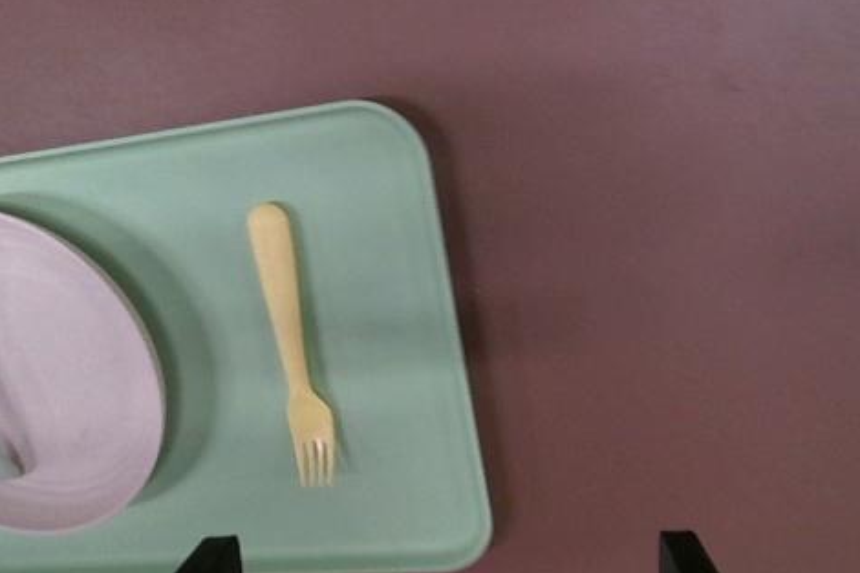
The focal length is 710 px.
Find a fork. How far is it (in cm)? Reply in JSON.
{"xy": [271, 240], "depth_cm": 36.3}
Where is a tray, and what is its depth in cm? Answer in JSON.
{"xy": [154, 207], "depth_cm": 36.9}
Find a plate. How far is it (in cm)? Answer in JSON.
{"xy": [61, 368], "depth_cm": 40.3}
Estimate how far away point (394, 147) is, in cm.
34.3
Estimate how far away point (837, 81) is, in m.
0.311
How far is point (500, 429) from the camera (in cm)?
38.6
